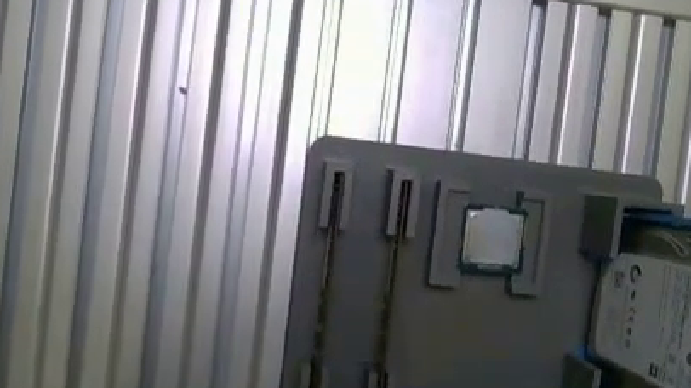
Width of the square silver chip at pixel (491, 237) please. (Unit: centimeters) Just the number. 3.2
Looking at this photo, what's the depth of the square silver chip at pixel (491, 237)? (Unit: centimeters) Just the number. 36.8
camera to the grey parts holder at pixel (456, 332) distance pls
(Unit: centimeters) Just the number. 38.0
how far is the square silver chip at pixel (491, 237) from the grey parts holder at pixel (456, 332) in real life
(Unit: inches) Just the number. 2.3
